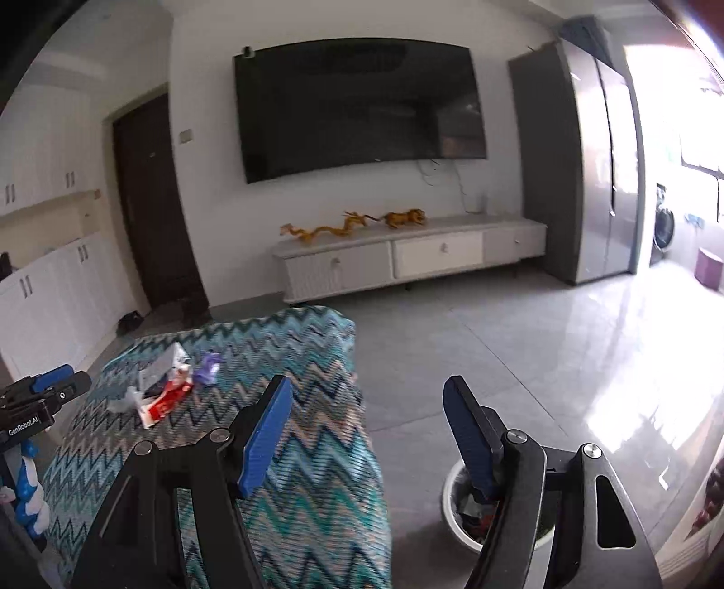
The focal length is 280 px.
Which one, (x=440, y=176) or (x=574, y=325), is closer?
(x=574, y=325)

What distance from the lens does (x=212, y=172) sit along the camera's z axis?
1.378 m

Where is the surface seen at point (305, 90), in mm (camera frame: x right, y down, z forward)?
(-360, -1263, 1229)

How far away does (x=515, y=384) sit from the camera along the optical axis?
3.003 feet

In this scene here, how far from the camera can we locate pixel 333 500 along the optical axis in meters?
0.230

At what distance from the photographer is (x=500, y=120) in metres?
1.541

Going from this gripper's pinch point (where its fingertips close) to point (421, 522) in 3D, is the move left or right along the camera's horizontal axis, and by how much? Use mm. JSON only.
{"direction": "right", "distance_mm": 132}

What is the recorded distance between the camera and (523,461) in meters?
0.061

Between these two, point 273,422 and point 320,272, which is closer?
point 273,422

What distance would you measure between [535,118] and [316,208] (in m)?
1.694

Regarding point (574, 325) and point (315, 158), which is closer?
point (574, 325)

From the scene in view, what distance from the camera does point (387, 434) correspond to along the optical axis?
816 mm

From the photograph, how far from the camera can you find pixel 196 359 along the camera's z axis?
19.11 inches

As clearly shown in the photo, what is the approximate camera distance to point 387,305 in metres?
1.598

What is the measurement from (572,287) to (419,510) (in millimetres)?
1713

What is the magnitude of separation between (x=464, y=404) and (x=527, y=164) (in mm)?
2247

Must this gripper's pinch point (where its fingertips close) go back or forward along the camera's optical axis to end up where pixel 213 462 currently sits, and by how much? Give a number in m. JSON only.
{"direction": "back", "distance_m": 0.068}

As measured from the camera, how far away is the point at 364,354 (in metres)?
1.222

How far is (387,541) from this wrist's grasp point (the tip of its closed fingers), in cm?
20.4

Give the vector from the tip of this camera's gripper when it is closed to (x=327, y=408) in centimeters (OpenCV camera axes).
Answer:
(-5.3, 9.5, 22.0)

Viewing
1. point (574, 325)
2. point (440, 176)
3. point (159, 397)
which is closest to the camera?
point (159, 397)

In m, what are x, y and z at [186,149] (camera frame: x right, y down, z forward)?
(-1.142, -1.000, 1.275)

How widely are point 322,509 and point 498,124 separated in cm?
227.6

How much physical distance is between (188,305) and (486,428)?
2.190 metres

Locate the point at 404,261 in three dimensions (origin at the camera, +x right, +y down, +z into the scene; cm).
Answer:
(21.3, -26.5, 156.6)

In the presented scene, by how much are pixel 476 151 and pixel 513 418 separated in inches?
64.98

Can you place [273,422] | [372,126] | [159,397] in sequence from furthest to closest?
[372,126] > [159,397] > [273,422]
